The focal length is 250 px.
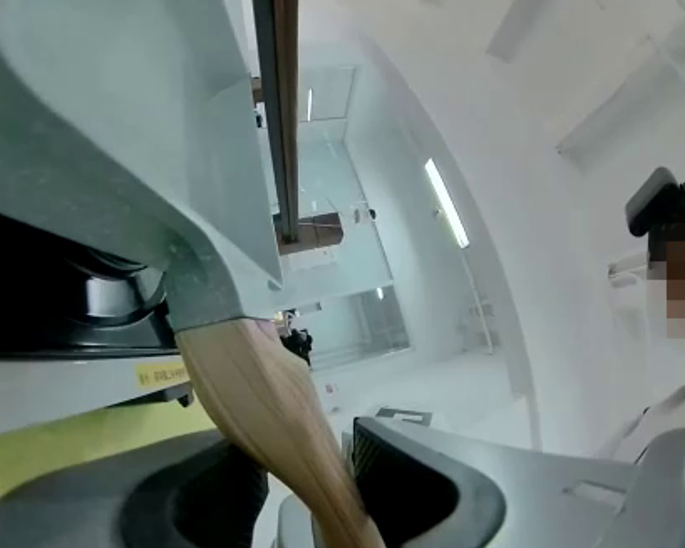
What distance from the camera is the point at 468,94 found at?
76.29 inches

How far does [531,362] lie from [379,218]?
8.998 ft

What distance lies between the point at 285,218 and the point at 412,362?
2.79 meters

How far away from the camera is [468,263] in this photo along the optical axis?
3102 millimetres

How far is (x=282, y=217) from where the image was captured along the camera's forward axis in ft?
3.54

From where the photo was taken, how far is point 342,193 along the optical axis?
3707mm

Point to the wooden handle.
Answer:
(268,411)

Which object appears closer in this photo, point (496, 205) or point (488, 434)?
point (488, 434)

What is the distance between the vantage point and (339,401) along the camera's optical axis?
2.12 m

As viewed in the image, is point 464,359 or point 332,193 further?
point 332,193

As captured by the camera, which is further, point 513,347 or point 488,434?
point 513,347

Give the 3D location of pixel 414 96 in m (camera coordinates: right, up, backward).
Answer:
(0.591, 1.392, -1.792)

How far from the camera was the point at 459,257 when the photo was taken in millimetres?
3578

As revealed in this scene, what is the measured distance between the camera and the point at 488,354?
2.76 metres

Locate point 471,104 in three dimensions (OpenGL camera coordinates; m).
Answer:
(1.120, 1.442, -1.891)

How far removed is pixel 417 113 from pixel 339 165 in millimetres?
2157

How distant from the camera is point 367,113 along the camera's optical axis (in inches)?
138.59

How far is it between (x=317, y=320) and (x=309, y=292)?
7.184ft
